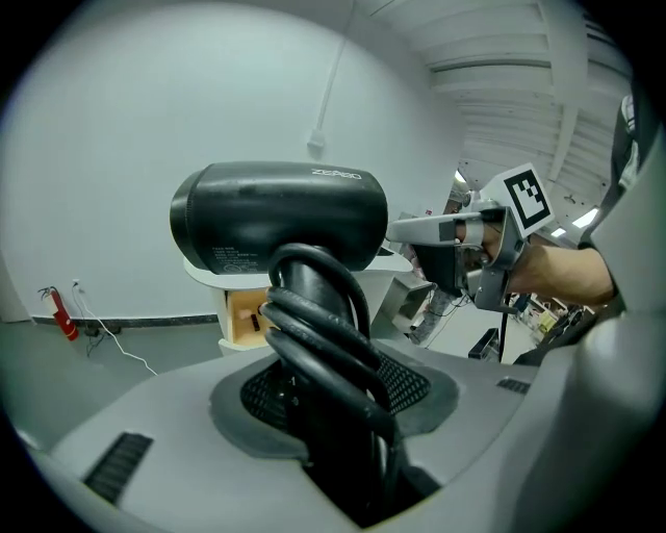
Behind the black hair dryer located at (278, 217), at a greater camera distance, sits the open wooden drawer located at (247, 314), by 49.9 cm.
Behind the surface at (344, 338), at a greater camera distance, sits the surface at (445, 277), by 10.7 cm.
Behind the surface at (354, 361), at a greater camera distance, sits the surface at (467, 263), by 8.6 cm.
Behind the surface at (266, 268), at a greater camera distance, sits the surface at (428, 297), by 180.7 cm.
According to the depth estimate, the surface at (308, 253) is 8.9 cm from the camera.
